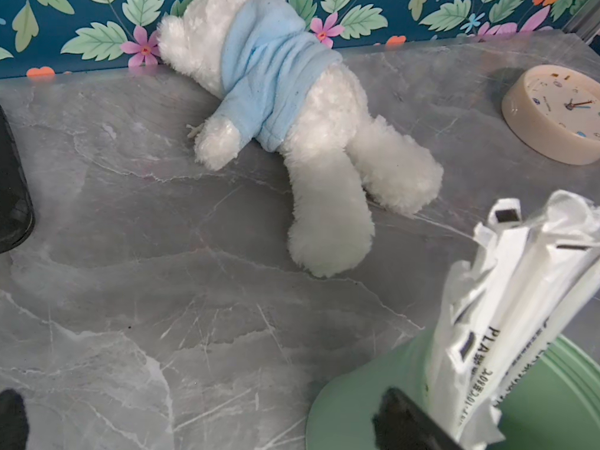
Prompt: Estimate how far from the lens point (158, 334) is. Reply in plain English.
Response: 317 mm, roughly.

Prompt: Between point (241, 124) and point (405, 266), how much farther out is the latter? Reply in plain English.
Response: Point (405, 266) is farther by 68 mm.

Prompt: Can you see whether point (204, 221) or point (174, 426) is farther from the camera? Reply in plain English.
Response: Point (204, 221), by depth.

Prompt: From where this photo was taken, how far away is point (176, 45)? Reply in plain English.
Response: That's 369 mm.

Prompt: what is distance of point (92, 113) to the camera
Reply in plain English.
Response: Its depth is about 391 mm.

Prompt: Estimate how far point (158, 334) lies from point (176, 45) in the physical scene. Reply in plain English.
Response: Close to 259 mm.

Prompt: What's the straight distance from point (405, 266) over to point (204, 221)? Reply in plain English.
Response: approx 199 mm

